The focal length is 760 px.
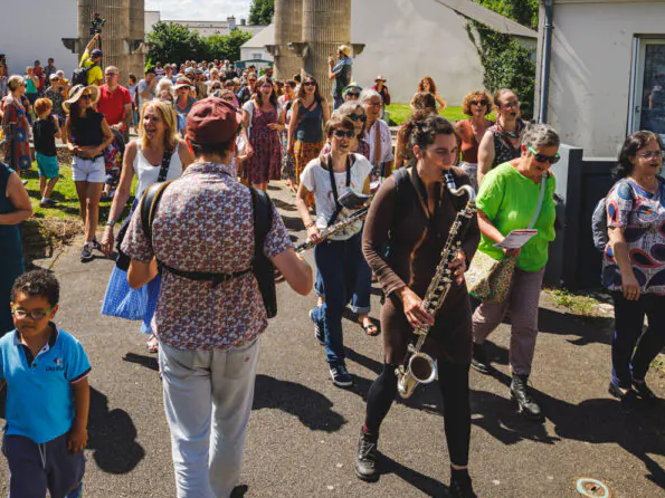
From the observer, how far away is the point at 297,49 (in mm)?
21925

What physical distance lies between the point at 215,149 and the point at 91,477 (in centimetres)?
222

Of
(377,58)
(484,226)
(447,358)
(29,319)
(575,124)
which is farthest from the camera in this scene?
(377,58)

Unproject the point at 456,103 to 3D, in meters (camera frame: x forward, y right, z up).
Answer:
(36.49, 5.67, 6.88)

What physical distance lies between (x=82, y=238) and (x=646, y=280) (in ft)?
21.7

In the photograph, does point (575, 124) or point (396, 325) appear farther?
point (575, 124)

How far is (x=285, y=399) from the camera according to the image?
18.3ft

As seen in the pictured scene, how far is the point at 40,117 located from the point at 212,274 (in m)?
7.87

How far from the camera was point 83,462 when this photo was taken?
3.71 m

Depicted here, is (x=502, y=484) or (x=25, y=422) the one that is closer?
(x=25, y=422)

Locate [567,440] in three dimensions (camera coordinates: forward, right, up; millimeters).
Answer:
(5378, 1469, -1213)

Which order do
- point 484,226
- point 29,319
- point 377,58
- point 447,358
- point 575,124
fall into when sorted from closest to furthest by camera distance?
1. point 29,319
2. point 447,358
3. point 484,226
4. point 575,124
5. point 377,58

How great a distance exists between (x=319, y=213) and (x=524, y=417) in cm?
205

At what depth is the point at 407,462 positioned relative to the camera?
4.88 meters

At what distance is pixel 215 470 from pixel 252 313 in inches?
34.2

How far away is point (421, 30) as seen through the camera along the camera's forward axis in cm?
3692

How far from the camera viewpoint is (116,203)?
19.3ft

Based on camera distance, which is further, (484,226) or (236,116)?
(484,226)

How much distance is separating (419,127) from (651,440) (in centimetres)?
272

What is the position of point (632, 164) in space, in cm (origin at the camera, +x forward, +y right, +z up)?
(563, 202, 60)

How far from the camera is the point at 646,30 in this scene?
12.8 m

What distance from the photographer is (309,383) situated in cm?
587

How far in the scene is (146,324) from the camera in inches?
221
